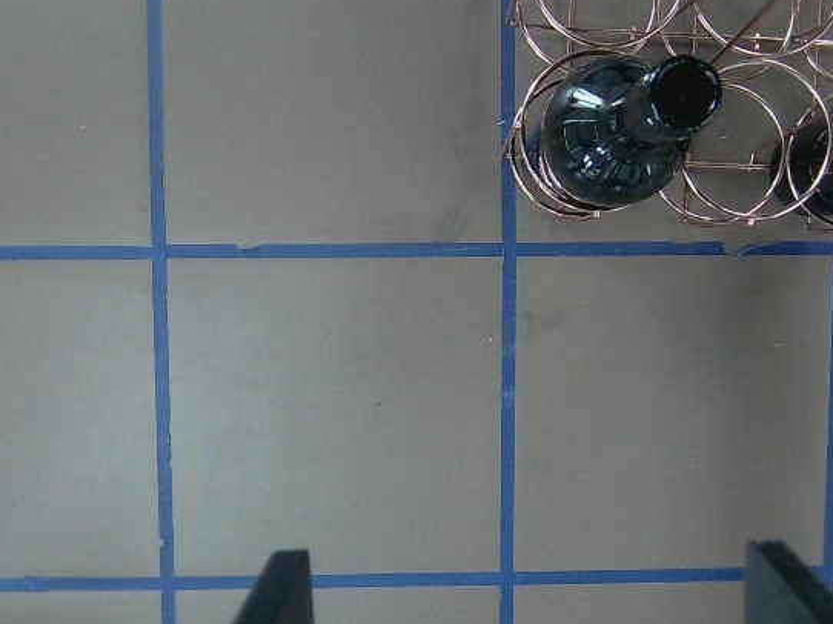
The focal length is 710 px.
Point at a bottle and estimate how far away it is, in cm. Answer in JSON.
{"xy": [623, 117], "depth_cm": 29.0}
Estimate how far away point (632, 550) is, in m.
0.520
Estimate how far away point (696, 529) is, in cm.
52.0
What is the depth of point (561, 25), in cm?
49.1
